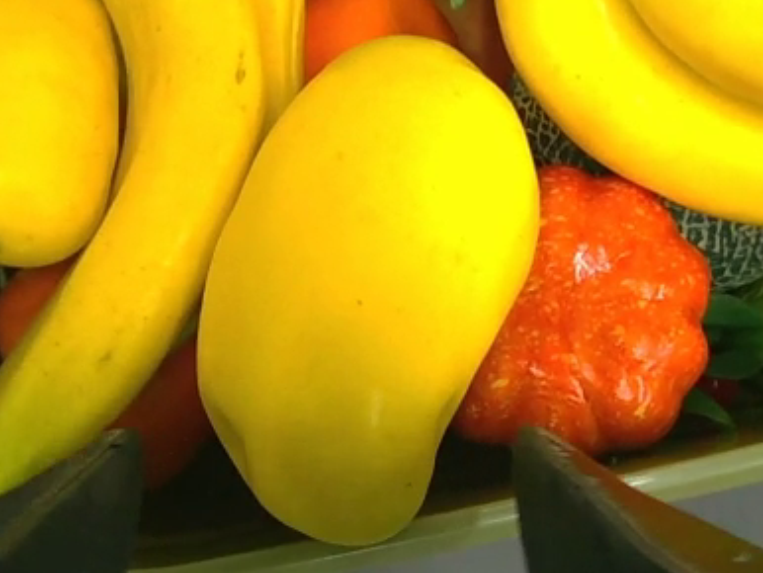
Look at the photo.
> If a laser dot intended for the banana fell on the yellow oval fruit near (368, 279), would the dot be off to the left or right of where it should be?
right
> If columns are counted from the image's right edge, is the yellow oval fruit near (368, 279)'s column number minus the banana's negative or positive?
negative
